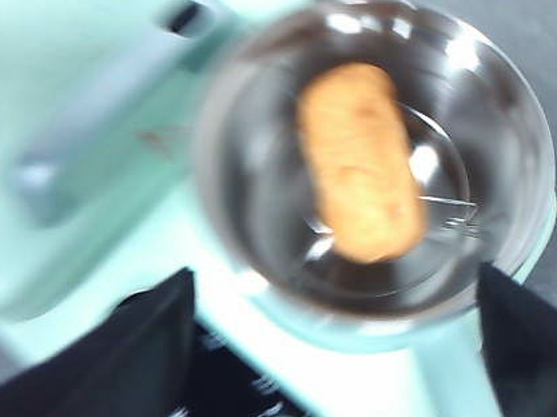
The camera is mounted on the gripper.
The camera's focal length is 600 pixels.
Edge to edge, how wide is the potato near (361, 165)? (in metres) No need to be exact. About 0.05m, judging by the image.
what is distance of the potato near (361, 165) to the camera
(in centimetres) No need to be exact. Its depth is about 25cm.
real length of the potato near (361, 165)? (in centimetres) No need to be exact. It's about 9cm long.
